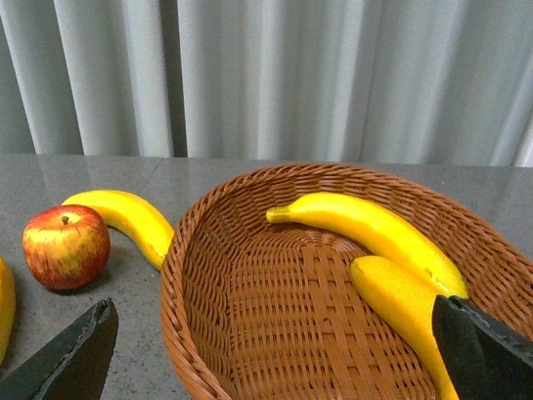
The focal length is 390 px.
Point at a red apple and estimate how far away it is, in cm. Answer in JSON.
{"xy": [66, 244], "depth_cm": 32.4}
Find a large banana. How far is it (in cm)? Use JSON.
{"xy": [360, 219], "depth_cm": 36.9}
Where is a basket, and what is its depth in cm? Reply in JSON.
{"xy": [280, 351], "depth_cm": 27.5}
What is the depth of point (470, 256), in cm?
31.7
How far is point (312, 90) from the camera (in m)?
0.608
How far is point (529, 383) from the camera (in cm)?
7.0
